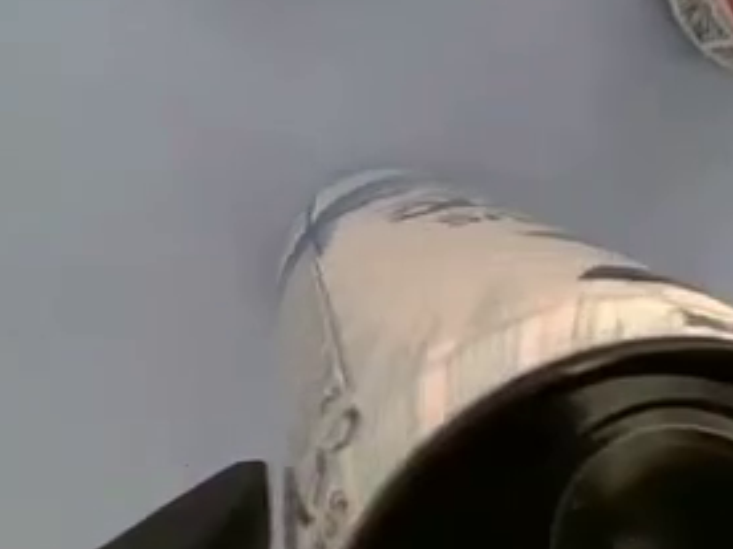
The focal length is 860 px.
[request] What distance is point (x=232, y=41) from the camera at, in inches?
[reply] 7.7 inches
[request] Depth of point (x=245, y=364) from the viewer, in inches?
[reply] 8.0 inches
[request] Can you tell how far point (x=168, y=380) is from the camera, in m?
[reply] 0.201 meters
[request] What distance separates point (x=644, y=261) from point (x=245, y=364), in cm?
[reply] 10.4 centimeters
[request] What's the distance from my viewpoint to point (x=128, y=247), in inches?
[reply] 7.7 inches
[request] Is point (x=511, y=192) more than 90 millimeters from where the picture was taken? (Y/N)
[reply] Y
